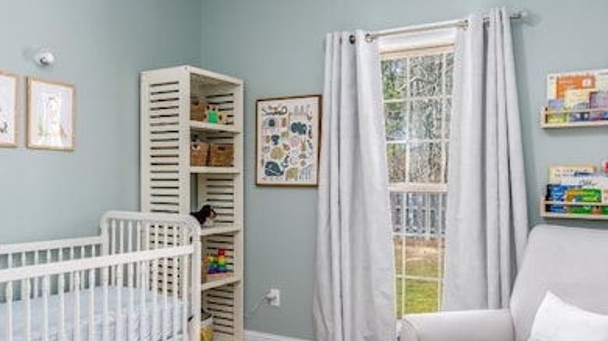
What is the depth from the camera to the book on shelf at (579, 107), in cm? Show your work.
Edges: (577, 88), (577, 121)
Actual size across the line of sight ≈ 16.0 cm
Size in the image = 121 − 88 = 33 px
Focal length ≈ 560 px
Distance from the camera = focal length × actual size / size in the image = 560 × 16.0 / 33 = 271.5 cm
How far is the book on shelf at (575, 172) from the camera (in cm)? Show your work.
Edges: (547, 172), (597, 172)
Actual size across the line of sight ≈ 24.3 cm
Size in the image = 597 − 547 = 50 px
Distance from the camera = focal length × actual size / size in the image = 560 × 24.3 / 50 = 272.2 cm
